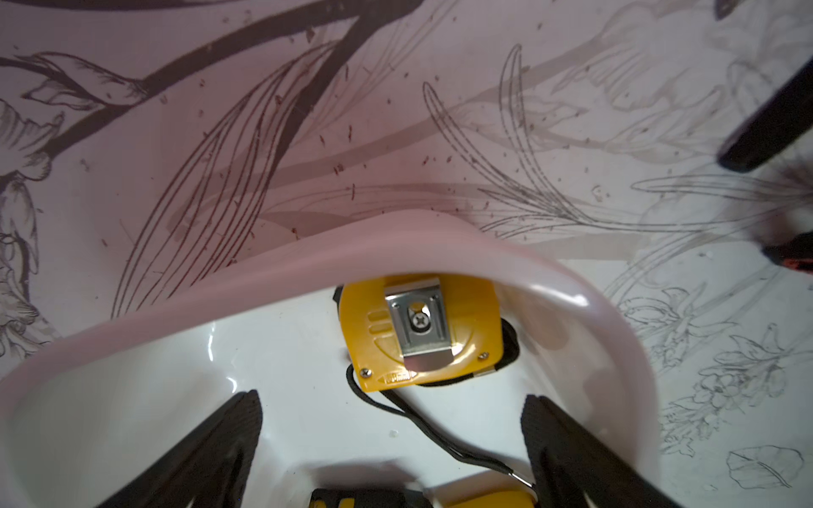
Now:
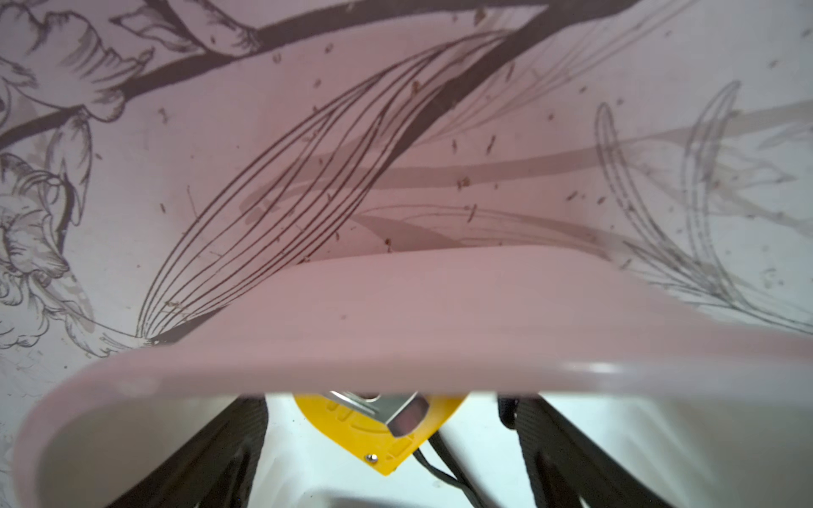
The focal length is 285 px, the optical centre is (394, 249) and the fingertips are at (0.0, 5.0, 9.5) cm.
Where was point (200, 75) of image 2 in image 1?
[106, 125]
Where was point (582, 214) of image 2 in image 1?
[438, 174]
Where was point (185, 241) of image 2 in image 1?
[130, 266]
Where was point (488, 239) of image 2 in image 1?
[372, 210]
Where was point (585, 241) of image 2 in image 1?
[449, 195]
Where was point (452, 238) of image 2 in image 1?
[344, 216]
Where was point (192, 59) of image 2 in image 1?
[96, 114]
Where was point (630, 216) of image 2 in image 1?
[475, 166]
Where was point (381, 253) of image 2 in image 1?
[291, 241]
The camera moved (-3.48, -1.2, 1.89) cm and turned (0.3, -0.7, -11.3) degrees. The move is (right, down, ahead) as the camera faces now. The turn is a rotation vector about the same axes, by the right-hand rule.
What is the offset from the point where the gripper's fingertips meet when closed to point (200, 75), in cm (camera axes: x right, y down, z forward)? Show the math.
Same point in image 1: (106, 125)
Lens distortion: small
Without the rotation = (106, 125) rotated by (-0.3, 0.7, 11.3) degrees = (143, 75)
Shift in x = 143 − 200 = -57 px
Pixels from centre = 143 − 394 = -251 px
Depth = (focal length × move right − pixels from centre × move ahead) / shift = (285 × (-3.48) − (-251) × 1.89) / (-57) = (-991.8 − (-474.39)) / (-57) = -517.41 / (-57) = 9.1 cm
Right of the camera ≈ -6.2 cm
Down from the camera ≈ -5.2 cm
Offset = (right, down, depth) − fingertips = (-6.2, -5.2, 9.1) − (0.0, 5.0, 9.5) = (-6.2, -10.2, -0.4) cm
Would closing now pinch that exact spot? no
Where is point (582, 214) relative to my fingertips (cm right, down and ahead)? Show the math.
Same point in image 1: (438, 174)
Lens distortion: small
Without the rotation = (438, 174) rotated by (-0.3, 0.7, 11.3) degrees = (455, 186)
Shift in x = 455 − 582 = -127 px
Pixels from centre = 455 − 394 = 61 px
Depth = (focal length × move right − pixels from centre × move ahead) / shift = (285 × (-3.48) − 61 × 1.89) / (-127) = (-991.8 − 115.29) / (-127) = -1107.09 / (-127) = 8.7 cm
Right of the camera = (x − centre x) × depth / focal length = (582 − 394) × 8.7 / 285 = 5.7 cm
Down from the camera = (y − centre y) × depth / focal length = (214 − 249) × 8.7 / 285 = -1.1 cm
Offset = (right, down, depth) − fingertips = (5.7, -1.1, 8.7) − (0.0, 5.0, 9.5) = (5.7, -6.1, -0.8) cm
Would closing now pinch that exact spot? no
